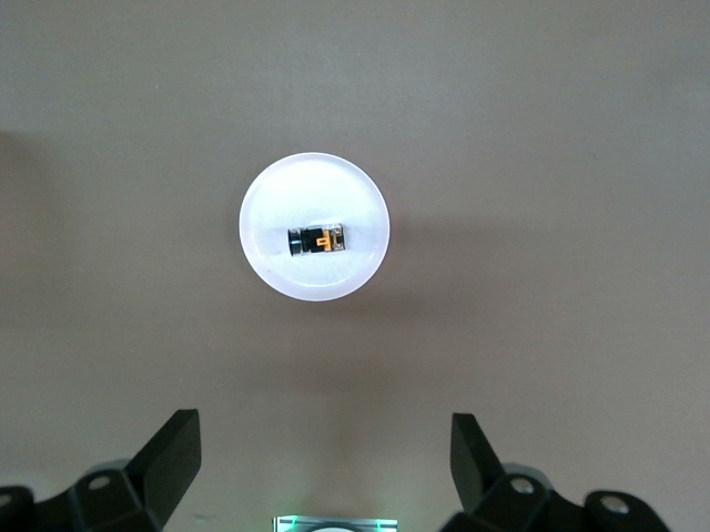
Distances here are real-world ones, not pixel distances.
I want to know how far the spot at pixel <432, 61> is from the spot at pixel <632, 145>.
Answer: Approximately 265 millimeters
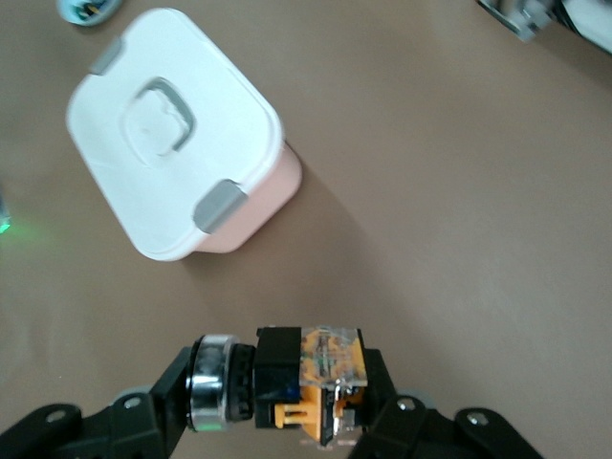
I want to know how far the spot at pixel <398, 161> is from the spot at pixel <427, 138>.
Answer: Approximately 50 millimeters
